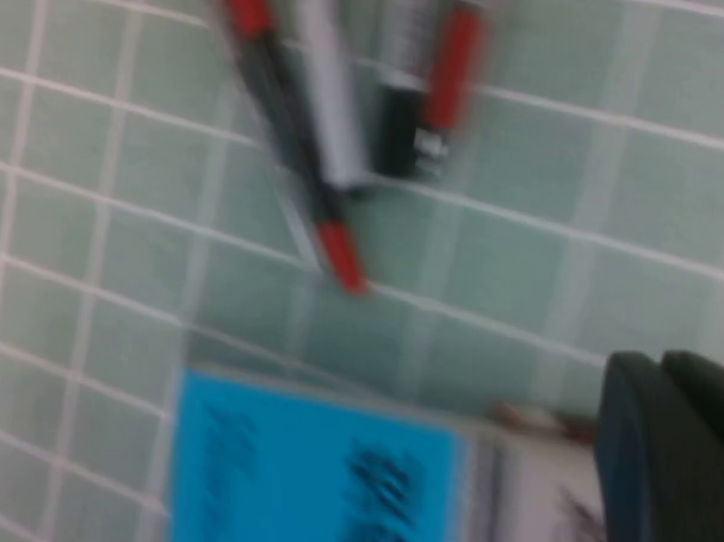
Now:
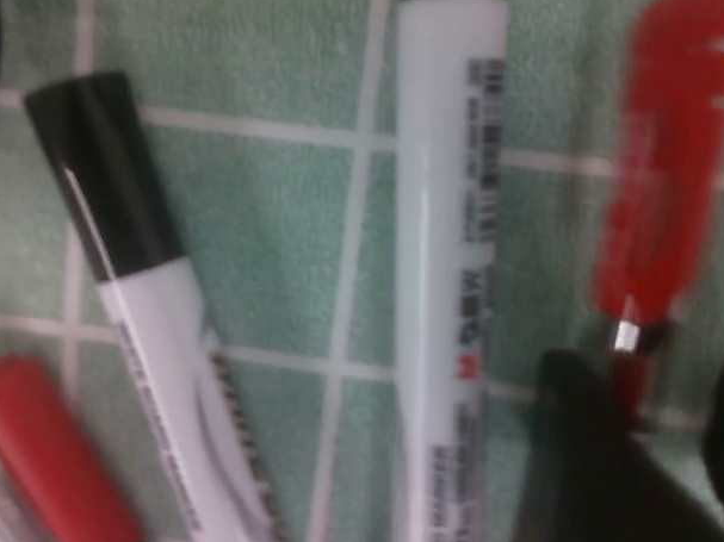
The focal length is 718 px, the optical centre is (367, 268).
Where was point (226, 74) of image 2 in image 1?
out of view
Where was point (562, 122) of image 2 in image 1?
out of view
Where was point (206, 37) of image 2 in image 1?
out of view
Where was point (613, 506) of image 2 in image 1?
on the gripper
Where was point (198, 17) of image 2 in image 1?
out of view
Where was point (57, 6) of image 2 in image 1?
out of view
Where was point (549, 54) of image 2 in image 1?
out of view
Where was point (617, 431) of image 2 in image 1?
on the gripper
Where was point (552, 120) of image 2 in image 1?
out of view
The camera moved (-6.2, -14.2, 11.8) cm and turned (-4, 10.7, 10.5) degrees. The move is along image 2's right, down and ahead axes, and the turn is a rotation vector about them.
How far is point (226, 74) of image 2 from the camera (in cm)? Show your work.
In image 1: out of view, so can't triangulate
Estimated depth ≈ 12.4 cm
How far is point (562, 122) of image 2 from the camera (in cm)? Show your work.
In image 1: out of view, so can't triangulate
Estimated depth ≈ 11.9 cm
